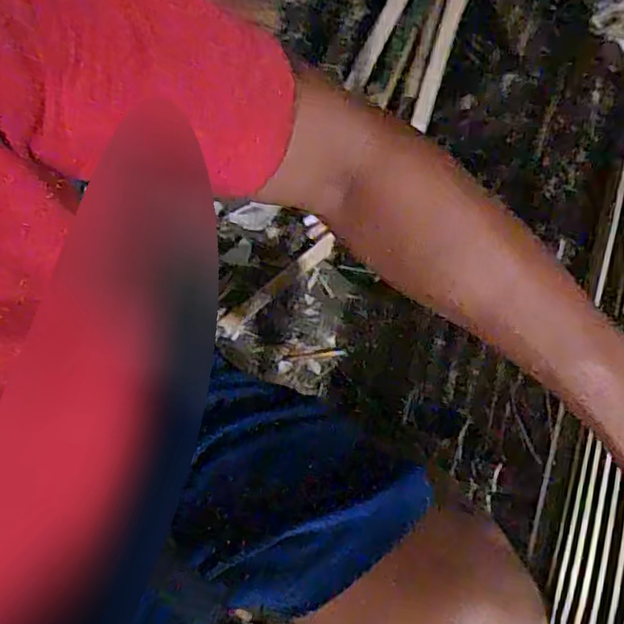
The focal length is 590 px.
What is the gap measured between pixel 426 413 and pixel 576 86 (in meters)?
0.57

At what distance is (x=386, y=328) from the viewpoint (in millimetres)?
817

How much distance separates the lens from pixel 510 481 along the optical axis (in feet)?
2.42

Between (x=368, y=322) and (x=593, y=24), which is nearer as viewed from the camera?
(x=368, y=322)

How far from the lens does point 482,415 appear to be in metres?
0.77

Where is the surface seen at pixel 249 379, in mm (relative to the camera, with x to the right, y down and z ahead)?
(-87, 93, 812)

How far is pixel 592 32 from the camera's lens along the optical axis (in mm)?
935

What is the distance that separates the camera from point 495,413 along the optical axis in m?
0.77

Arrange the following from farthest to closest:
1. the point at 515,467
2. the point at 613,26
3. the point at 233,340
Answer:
the point at 613,26 → the point at 233,340 → the point at 515,467

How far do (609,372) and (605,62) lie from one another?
776 mm

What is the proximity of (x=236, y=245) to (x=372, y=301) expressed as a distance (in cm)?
21.7

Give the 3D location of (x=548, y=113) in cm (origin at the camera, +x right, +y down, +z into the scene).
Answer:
(38.5, -32.3, 95.5)

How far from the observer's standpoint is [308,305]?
83.5cm

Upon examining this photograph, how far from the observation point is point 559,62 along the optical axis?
0.95 meters

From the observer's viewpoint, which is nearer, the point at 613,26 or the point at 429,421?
the point at 429,421

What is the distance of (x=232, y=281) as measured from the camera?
84.9 cm

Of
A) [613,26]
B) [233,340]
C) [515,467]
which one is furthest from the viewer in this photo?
[613,26]

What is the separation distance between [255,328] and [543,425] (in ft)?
1.31

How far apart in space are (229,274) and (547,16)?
685 millimetres

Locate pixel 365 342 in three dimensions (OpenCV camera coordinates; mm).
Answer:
(74, 43, 818)

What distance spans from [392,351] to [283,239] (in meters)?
0.23

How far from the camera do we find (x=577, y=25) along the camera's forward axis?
3.131 ft
